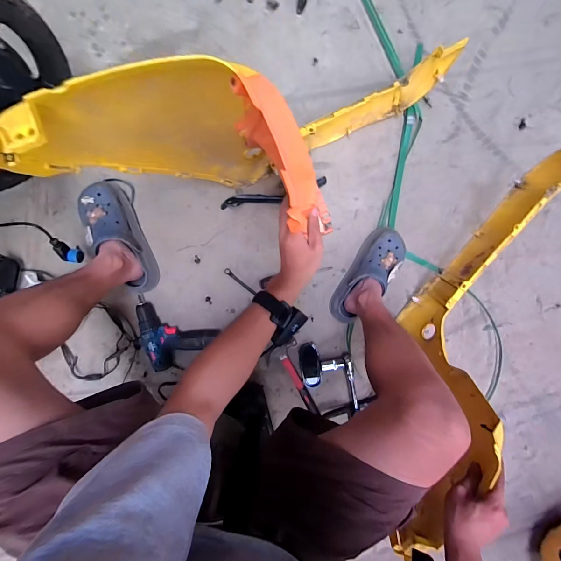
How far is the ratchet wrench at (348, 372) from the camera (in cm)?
79.5
